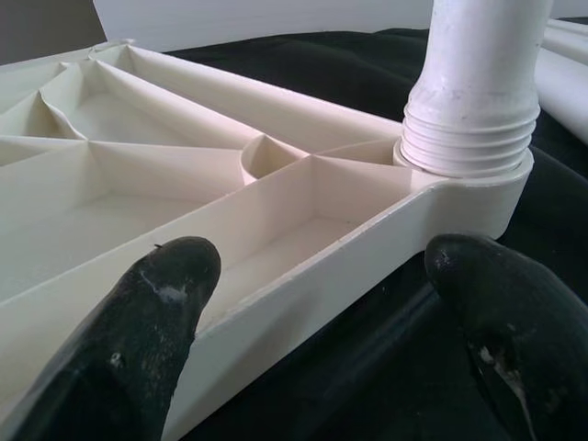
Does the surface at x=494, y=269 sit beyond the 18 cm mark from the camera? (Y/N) N
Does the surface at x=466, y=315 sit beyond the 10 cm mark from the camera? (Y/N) N
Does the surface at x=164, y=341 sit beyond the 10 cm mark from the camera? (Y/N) N
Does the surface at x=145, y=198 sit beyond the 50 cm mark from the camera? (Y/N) N
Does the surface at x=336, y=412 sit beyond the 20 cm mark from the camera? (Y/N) N
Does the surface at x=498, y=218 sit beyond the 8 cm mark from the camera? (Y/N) Y
